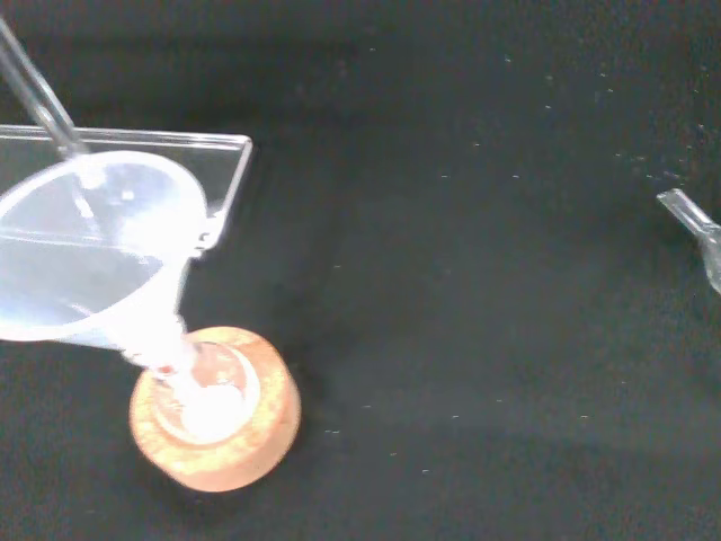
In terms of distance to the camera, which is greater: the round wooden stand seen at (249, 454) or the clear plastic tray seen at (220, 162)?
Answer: clear plastic tray
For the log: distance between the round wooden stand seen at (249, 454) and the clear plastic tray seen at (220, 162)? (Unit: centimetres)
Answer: 22.6
